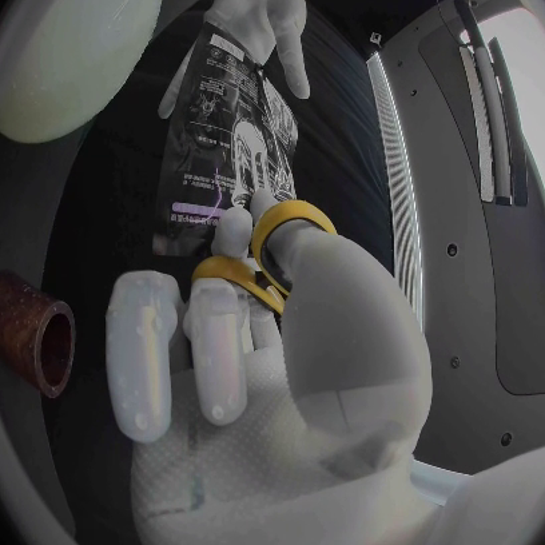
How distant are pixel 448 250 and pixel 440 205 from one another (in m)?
0.294

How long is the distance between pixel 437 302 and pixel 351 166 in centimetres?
100.5

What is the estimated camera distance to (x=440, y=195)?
0.950 metres

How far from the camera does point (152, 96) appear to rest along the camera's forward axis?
0.465 metres

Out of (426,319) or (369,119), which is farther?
(369,119)

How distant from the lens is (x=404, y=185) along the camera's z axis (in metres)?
1.232

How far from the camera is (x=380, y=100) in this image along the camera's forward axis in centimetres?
143.4

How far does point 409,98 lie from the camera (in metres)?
1.138

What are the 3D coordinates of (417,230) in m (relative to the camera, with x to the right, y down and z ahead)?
(1.150, -0.258, 1.128)

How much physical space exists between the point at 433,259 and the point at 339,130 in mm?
1028

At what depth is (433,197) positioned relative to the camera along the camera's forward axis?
3.279 feet

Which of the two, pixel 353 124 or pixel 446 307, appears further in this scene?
pixel 353 124

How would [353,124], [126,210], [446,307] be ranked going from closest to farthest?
[126,210] < [446,307] < [353,124]

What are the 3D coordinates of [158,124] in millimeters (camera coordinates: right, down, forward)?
(-414, -409, 483)

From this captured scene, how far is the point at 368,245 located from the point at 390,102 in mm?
1472

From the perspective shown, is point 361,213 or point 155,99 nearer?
point 155,99

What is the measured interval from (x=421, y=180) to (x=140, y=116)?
6.006ft

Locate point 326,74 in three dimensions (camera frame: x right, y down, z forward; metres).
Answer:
(0.408, -1.262, 1.043)

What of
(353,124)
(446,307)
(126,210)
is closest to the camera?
(126,210)

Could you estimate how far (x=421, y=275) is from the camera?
1.076 metres

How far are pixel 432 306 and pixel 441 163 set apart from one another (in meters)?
0.919

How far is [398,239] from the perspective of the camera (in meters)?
1.272

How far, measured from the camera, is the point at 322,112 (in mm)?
946
